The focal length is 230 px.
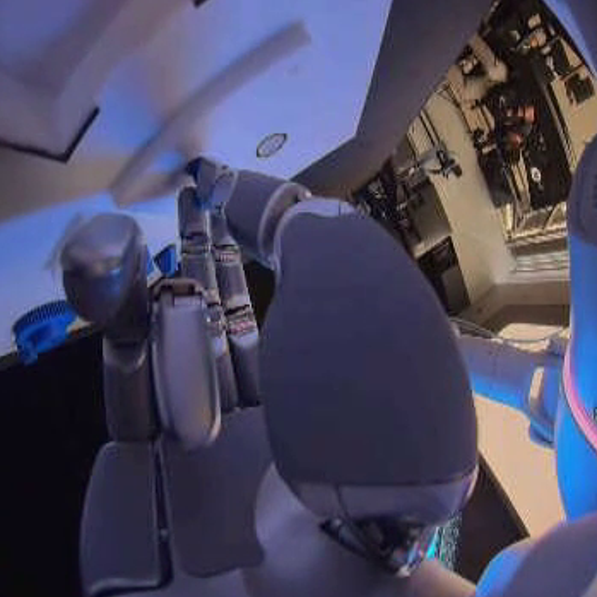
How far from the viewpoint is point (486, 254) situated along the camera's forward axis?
94.86 inches

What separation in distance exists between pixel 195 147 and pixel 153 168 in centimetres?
2.2

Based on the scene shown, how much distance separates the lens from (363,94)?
0.144 metres

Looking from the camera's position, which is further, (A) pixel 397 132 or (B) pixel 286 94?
(A) pixel 397 132

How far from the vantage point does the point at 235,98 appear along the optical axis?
0.077m

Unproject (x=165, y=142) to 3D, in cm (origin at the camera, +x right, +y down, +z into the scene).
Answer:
(-5.6, -5.2, 7.7)

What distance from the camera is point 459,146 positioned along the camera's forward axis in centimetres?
216.4

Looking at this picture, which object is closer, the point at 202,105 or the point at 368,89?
the point at 202,105

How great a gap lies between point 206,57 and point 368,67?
0.109 meters

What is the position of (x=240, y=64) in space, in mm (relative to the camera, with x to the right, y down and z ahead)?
(-20, -69, 65)

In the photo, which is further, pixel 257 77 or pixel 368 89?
pixel 368 89

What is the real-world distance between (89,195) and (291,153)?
142 millimetres

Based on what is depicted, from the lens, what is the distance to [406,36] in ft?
0.316

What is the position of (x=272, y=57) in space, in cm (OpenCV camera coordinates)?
(-0.9, -7.5, 6.9)

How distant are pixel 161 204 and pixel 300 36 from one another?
10.4cm

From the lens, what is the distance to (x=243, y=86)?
0.242 ft

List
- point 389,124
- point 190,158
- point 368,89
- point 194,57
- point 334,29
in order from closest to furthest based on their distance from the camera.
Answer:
point 194,57, point 334,29, point 190,158, point 368,89, point 389,124

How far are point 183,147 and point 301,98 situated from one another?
0.223ft

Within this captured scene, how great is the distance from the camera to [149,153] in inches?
3.00

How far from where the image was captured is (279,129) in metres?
0.123

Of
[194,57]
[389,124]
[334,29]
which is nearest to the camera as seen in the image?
[194,57]

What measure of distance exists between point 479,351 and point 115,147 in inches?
21.42

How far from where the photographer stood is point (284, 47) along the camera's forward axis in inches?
2.67
